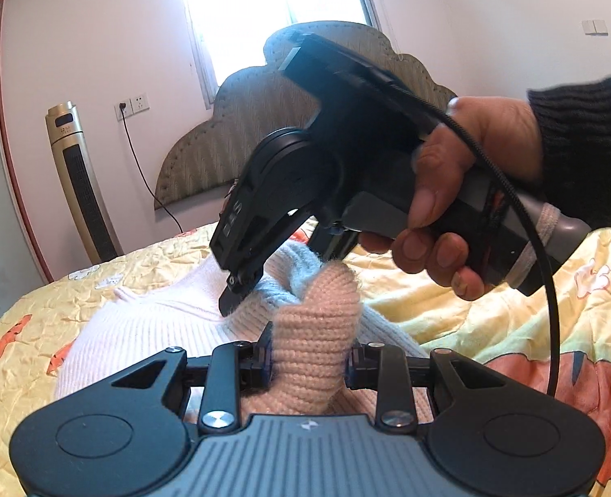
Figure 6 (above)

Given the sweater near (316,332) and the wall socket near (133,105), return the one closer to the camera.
The sweater.
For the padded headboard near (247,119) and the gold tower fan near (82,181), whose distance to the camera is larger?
The padded headboard.
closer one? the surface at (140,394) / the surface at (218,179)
The surface at (140,394).
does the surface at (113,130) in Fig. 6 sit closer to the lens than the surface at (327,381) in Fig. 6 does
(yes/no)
No.
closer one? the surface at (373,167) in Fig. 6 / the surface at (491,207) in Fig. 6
The surface at (491,207) in Fig. 6.
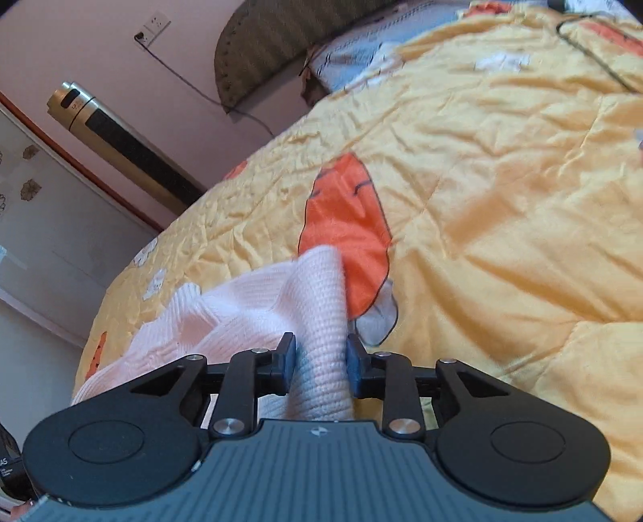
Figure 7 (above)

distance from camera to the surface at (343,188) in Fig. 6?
~15.8 cm.
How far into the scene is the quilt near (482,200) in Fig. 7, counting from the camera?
~15.3 cm.
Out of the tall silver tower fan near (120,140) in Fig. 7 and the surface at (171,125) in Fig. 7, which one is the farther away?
The surface at (171,125) in Fig. 7.
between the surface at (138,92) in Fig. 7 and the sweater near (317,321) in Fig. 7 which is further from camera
The surface at (138,92) in Fig. 7.
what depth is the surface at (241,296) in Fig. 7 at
~23.8 cm.
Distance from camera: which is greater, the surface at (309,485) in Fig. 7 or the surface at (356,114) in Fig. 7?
The surface at (356,114) in Fig. 7.
